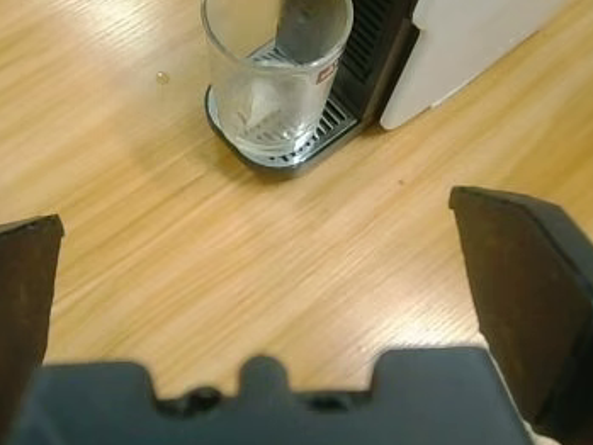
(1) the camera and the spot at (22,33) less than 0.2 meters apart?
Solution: Nope
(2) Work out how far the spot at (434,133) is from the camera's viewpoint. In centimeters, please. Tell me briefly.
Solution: Relative to the camera, the spot at (434,133) sits at a depth of 36.3 centimeters.
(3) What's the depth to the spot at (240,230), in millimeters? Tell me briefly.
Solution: From where the picture was taken, the spot at (240,230) is about 317 millimeters away.
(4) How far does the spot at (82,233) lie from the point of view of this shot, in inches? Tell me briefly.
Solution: The spot at (82,233) appears at a camera distance of 11.9 inches.
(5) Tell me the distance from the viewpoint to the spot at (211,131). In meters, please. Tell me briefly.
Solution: Looking through the camera, the spot at (211,131) is about 0.341 meters away.
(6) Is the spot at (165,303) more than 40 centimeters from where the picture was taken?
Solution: Nope
